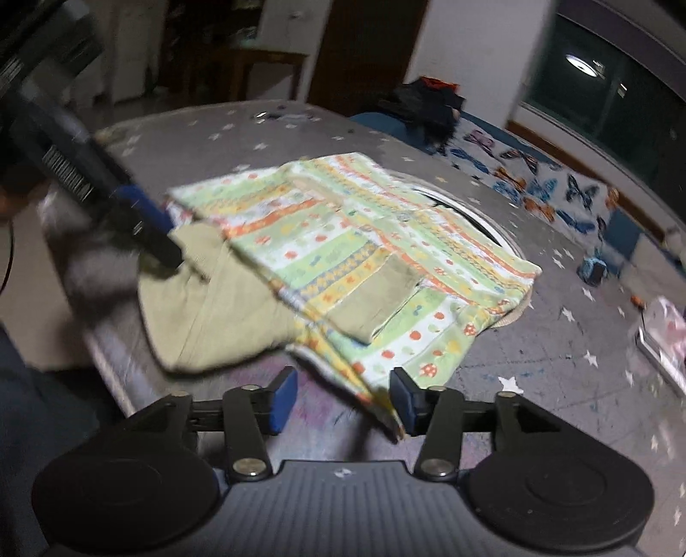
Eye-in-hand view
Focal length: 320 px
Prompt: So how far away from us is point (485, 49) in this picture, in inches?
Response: It's roughly 56.3 in from the lens.

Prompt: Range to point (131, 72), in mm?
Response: Its depth is about 2512 mm.

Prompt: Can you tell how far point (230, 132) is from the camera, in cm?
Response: Its depth is about 46.7 cm.

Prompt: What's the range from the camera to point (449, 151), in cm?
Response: I'd say 165.7 cm.

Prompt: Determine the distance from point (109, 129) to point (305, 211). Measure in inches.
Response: 18.5 in or so.

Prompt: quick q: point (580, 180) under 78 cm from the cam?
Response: no

